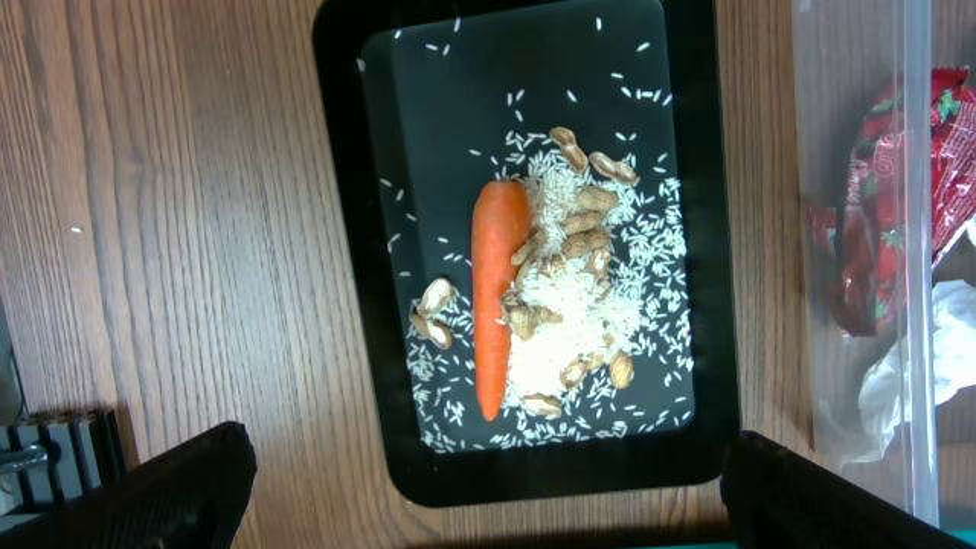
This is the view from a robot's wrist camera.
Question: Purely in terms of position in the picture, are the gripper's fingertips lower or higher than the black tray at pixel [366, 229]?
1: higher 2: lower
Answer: 2

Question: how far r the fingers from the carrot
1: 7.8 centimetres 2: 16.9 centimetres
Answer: 2

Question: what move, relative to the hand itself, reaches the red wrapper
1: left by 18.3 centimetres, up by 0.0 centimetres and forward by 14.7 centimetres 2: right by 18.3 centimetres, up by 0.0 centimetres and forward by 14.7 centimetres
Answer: 2

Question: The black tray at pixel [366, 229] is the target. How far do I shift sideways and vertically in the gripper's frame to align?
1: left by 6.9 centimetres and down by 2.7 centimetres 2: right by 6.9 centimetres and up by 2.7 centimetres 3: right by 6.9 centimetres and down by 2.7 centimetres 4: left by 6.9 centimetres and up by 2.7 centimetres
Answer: 1

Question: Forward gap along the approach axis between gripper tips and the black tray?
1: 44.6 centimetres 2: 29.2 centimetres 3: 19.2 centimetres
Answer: 3

